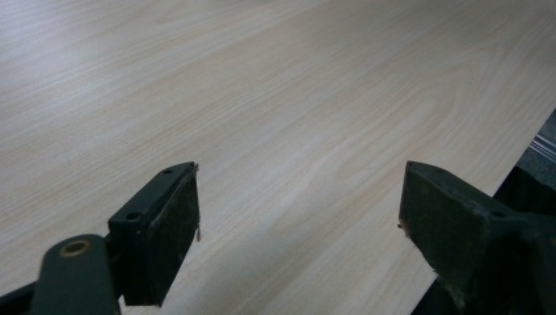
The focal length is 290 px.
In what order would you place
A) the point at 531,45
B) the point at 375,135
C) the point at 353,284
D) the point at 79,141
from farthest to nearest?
the point at 531,45, the point at 375,135, the point at 79,141, the point at 353,284

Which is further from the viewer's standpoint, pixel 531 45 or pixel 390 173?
pixel 531 45

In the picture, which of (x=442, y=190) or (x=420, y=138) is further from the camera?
(x=420, y=138)

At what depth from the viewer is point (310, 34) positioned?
0.228 metres

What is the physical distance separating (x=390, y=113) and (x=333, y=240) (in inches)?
3.93

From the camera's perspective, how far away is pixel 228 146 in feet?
0.532

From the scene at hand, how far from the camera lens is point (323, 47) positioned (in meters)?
0.221

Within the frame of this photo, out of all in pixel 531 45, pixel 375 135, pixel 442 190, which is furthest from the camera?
pixel 531 45

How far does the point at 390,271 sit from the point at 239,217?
7.7 centimetres

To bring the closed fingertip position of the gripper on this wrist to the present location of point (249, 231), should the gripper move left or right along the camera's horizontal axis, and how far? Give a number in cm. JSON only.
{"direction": "left", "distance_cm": 2.3}

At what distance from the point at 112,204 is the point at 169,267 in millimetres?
79

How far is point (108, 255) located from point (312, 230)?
9.7 cm

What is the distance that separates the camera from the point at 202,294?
0.120 metres

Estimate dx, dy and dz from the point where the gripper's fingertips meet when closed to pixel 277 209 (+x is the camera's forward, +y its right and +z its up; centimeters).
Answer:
(3.2, -1.0, -1.9)

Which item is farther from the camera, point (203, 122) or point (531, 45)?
point (531, 45)

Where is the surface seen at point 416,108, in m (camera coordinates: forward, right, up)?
(0.197, 0.096, 0.034)

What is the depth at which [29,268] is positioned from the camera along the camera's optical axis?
4.62 inches

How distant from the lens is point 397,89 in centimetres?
20.5

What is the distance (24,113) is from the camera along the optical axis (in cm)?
15.7

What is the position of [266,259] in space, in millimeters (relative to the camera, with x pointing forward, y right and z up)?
(131, -5, -47)

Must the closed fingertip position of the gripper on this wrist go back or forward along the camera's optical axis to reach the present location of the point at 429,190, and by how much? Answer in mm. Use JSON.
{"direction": "back", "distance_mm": 32}

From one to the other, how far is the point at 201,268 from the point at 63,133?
10.7cm

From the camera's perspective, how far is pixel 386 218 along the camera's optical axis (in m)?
0.149

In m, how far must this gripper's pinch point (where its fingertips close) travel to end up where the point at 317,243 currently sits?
0.043

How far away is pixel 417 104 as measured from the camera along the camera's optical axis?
0.199 meters

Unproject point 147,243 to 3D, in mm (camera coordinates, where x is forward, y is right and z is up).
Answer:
(64, -30, -19)

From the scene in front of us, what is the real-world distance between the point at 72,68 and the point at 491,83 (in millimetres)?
301
